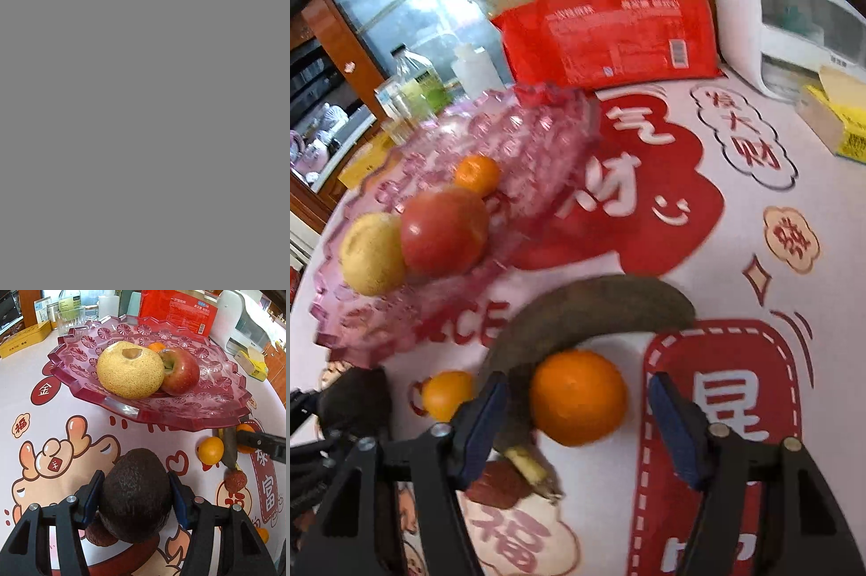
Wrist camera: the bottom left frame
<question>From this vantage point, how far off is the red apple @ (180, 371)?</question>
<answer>14.1 cm.</answer>
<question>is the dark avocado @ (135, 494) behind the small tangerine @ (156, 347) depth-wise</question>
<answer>No.</answer>
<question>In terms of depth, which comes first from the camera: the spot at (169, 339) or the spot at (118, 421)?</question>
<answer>The spot at (118, 421).</answer>
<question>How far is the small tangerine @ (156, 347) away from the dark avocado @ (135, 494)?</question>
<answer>21.7 cm.</answer>
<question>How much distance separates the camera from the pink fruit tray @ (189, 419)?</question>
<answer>8.8 cm.</answer>
